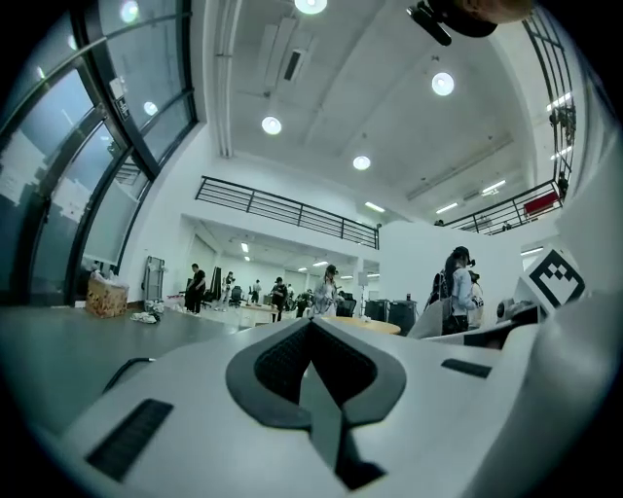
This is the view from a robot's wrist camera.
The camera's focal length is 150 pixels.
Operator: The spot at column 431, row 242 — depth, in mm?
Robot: about 3431 millimetres
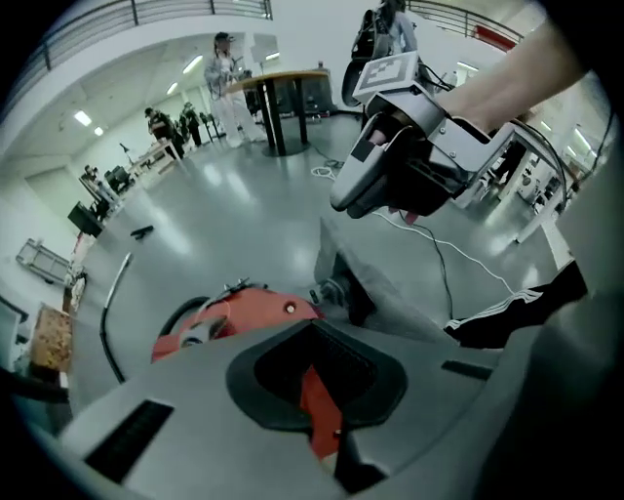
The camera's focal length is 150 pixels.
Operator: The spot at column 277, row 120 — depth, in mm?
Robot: about 1116 millimetres
